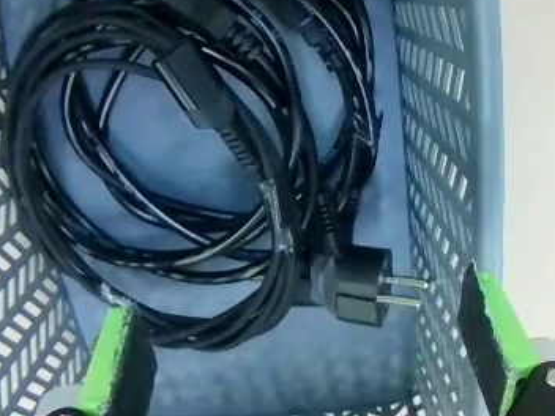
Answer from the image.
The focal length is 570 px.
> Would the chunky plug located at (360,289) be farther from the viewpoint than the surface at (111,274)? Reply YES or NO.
NO
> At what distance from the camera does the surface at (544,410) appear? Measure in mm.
88 mm
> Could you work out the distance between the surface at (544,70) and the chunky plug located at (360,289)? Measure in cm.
15.0 cm
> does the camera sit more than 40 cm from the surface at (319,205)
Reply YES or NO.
NO
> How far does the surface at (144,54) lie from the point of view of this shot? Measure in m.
0.268 m
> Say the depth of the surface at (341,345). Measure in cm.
33.8 cm
